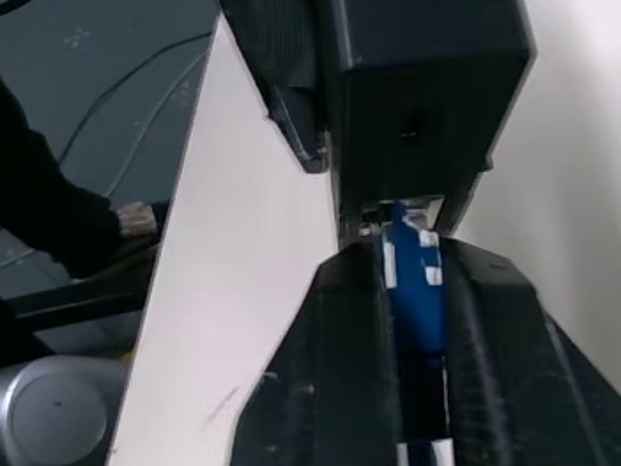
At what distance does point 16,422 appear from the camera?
39.8 centimetres

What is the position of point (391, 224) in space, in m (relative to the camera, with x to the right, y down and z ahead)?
(0.012, -0.001, 0.100)

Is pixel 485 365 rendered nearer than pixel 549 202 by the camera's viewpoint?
Yes

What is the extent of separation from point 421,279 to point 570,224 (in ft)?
0.570

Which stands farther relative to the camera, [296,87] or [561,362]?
[296,87]

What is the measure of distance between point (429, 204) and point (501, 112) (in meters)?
0.018

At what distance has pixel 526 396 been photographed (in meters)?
0.066

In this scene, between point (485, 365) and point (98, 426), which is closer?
point (485, 365)

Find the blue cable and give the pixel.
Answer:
[413,289]

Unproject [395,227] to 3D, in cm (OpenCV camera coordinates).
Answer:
(1.2, -0.1, 9.9)

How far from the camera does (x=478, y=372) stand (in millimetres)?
69

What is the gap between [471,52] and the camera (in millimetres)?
79

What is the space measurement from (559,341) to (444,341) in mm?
17

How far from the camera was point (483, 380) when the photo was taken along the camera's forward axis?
0.068m

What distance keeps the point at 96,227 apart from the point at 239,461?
1019 mm

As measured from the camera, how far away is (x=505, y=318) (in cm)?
7.5

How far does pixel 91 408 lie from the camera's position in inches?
16.18

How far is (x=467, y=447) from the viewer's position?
2.77 inches
